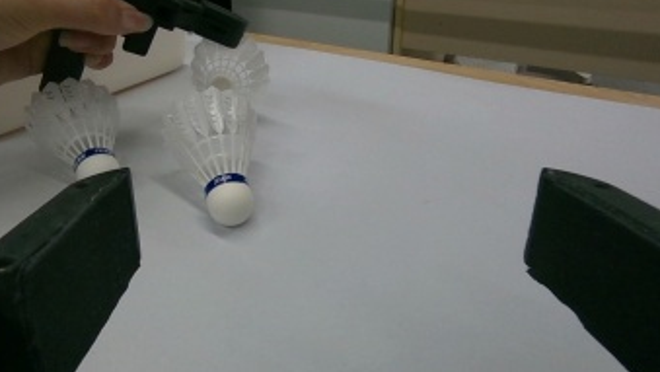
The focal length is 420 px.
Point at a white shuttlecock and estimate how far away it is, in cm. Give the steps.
Pixel: (71, 123)
Edge pixels: (26, 128), (115, 128)
Span in the image = 115 - 26 = 89 px
Real span ≈ 5.7 cm
Distance = focal length * real span / span in the image = 420 * 5.7 / 89 = 26.9 cm
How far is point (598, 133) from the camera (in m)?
0.31
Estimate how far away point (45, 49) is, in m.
0.28
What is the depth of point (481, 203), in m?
0.24
